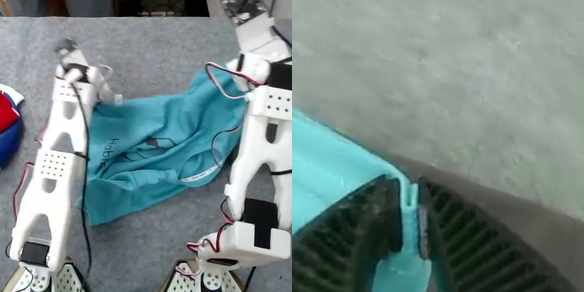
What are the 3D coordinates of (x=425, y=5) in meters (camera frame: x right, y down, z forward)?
(-0.008, -0.086, 0.320)

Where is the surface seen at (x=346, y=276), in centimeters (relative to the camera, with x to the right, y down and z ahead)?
(-1.7, 2.4, 10.0)

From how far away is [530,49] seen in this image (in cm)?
34.8

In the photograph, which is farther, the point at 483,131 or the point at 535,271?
the point at 483,131

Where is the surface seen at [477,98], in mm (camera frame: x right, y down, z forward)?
(25, -30, 327)

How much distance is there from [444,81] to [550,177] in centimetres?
9.3

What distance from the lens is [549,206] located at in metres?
0.339

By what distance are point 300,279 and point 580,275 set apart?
24.4cm

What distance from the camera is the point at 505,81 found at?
33.7 centimetres

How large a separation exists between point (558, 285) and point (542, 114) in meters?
0.259

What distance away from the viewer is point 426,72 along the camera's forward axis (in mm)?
315

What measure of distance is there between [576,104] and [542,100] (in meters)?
0.027

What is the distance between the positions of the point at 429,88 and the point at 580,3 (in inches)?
5.36

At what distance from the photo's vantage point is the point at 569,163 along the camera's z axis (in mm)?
349

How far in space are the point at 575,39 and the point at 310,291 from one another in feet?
1.018

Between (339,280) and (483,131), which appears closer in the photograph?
(339,280)

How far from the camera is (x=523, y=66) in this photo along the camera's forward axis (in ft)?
1.129

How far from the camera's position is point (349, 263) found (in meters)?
0.103

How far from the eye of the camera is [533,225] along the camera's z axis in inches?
12.11

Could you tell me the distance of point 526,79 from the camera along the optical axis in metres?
0.343
